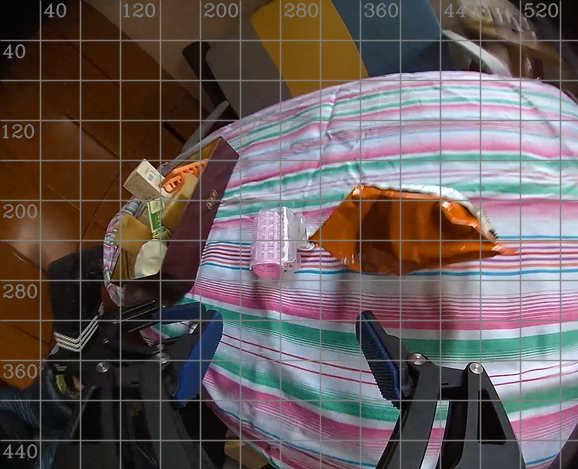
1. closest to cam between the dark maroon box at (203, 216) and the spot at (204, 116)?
dark maroon box at (203, 216)
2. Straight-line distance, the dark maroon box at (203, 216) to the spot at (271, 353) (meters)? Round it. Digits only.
0.21
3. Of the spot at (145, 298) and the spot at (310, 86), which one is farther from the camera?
spot at (310, 86)
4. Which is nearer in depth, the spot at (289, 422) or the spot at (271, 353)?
spot at (289, 422)
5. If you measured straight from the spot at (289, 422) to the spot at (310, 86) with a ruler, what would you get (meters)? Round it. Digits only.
1.07
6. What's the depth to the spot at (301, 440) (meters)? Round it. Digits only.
0.12
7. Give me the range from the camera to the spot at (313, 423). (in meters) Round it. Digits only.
0.12
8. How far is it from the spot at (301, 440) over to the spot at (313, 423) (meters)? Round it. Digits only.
0.02
